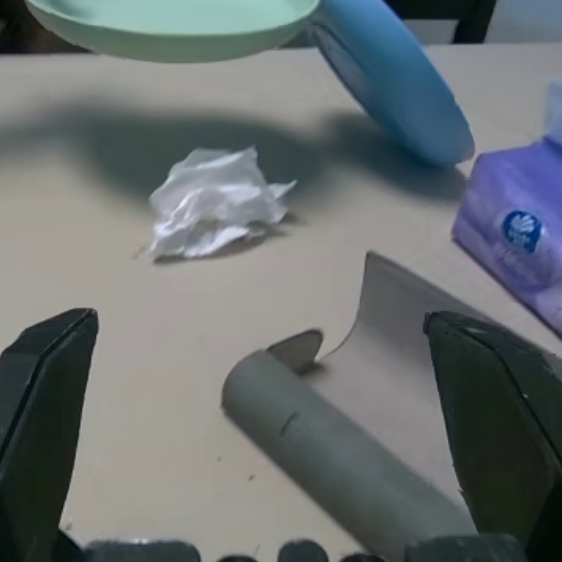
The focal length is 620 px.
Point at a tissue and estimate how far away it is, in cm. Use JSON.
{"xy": [213, 202], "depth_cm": 35.6}
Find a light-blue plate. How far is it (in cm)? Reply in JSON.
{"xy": [379, 60], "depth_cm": 40.2}
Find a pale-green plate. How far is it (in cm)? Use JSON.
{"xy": [176, 2], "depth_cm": 45.5}
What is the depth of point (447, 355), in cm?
11.0
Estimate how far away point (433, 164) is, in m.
0.491
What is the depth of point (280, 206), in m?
0.377
